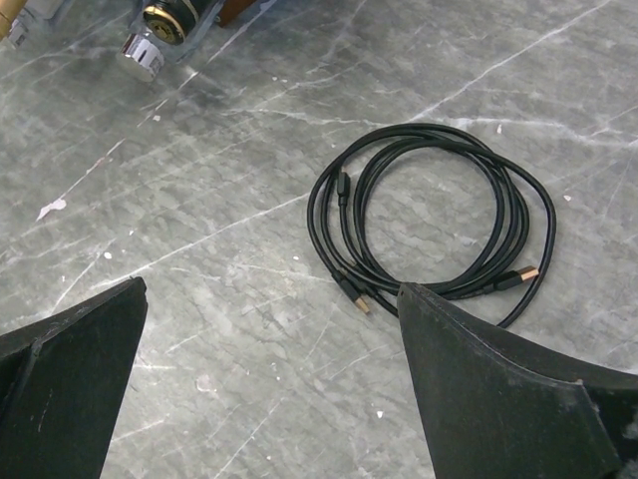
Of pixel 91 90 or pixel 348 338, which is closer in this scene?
pixel 348 338

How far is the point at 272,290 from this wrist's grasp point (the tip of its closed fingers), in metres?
0.21

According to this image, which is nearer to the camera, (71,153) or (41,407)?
(41,407)

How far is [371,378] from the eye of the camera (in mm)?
326

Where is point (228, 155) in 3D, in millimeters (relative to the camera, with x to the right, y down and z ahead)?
(-84, -78, 394)

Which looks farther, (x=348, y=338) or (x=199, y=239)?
(x=199, y=239)

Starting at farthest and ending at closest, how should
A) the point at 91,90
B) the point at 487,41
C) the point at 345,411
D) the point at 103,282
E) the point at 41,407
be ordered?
the point at 91,90 > the point at 487,41 > the point at 103,282 > the point at 345,411 > the point at 41,407

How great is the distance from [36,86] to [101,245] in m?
0.21

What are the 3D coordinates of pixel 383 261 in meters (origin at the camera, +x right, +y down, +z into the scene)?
(0.050, 0.018, 0.351)

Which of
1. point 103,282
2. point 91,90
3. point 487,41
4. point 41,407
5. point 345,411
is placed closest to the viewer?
point 41,407

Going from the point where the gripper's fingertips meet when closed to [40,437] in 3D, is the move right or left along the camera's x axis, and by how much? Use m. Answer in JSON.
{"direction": "left", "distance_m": 0.039}

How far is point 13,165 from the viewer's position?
41.7 cm

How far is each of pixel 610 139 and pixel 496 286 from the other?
0.16m

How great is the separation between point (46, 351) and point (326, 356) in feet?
0.87

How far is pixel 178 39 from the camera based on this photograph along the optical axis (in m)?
0.26

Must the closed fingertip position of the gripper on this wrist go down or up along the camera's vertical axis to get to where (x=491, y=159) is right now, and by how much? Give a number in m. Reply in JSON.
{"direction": "up", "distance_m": 0.081}

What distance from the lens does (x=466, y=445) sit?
0.10 m

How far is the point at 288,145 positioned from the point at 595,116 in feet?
0.84

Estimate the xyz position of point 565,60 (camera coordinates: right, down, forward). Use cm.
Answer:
(21.3, -15.5, 38.8)

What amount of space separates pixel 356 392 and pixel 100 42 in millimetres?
442

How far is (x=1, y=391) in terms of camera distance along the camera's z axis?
0.233ft

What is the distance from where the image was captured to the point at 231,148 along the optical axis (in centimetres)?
39.6

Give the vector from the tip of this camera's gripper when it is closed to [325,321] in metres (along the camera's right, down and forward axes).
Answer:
(0.022, 0.046, 0.193)

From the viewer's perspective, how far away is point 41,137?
1.391 feet

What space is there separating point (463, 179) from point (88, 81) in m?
0.39

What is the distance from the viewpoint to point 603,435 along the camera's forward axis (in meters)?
0.06

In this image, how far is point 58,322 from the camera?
97 mm
